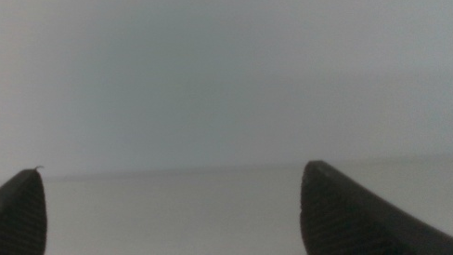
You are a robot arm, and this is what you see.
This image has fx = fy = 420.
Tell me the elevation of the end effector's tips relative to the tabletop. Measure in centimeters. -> The drop is 39.1cm.
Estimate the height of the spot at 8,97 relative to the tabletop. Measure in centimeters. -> Its height is 15.3cm.
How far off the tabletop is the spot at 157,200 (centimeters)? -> It's 0.0cm up.
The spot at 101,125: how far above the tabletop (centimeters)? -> It's 9.3cm up.
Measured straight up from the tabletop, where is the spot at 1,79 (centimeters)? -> Its height is 18.3cm.
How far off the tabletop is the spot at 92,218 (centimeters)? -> It's 0.0cm up.
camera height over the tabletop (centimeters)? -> It's 47.7cm up.
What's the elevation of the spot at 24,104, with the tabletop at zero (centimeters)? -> It's 14.0cm up.
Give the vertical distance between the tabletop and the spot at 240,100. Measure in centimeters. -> Its height is 12.6cm.
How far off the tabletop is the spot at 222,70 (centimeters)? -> It's 18.0cm up.
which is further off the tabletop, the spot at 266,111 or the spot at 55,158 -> The spot at 266,111 is higher.
